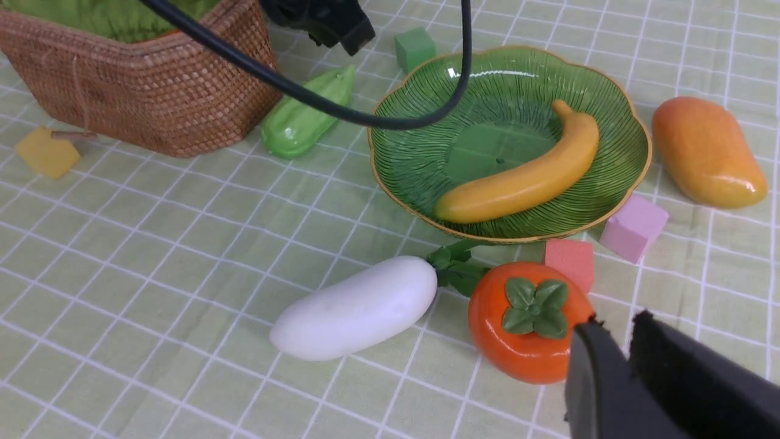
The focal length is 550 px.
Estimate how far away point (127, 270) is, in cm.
49.0
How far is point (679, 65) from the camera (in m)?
0.60
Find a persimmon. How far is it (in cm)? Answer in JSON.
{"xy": [526, 320], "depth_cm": 37.1}
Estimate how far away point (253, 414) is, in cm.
40.1
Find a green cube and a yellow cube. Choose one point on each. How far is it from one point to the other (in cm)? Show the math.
Green cube: at (414, 48), depth ~ 60.4 cm
Yellow cube: at (46, 152), depth ~ 55.2 cm
Difference in the image plane ~ 38.7 cm
Depth difference = 60.4 - 55.2 = 5.2 cm
Total distance = sqrt(difference in the image plane**2 + depth difference**2) = sqrt(38.7**2 + 5.2**2) = 39.0 cm
